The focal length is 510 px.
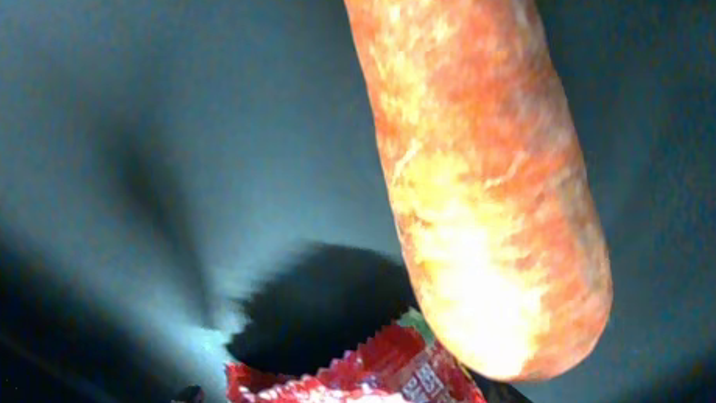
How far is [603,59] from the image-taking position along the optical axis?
94mm

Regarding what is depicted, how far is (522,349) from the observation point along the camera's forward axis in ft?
0.245

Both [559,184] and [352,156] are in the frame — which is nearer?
[559,184]

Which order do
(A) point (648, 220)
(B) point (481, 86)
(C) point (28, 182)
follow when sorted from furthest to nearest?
(A) point (648, 220) > (C) point (28, 182) > (B) point (481, 86)

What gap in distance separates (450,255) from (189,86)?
0.051 metres

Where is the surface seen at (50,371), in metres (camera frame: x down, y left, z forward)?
(0.036, 0.066, 0.105)

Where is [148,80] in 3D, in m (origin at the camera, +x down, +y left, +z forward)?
(-0.020, 0.034, 0.084)

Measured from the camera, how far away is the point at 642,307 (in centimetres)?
12.2

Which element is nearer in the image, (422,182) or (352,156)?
(422,182)

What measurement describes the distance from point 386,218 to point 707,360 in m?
0.103

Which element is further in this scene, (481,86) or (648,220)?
(648,220)

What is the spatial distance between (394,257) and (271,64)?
45 millimetres

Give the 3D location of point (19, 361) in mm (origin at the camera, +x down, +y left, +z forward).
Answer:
(33, 70, 102)

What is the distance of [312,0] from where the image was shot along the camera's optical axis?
0.082 metres

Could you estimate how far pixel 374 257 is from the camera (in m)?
0.104

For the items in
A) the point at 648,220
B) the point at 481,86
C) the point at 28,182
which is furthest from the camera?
the point at 648,220

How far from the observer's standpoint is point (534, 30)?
0.066 metres

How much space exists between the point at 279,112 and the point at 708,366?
134 mm

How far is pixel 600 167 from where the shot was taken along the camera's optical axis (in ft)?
0.340

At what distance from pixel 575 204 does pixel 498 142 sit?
1.5 cm

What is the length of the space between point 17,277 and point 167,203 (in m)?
0.034

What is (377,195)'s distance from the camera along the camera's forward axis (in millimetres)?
98

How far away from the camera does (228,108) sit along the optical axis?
0.087 m
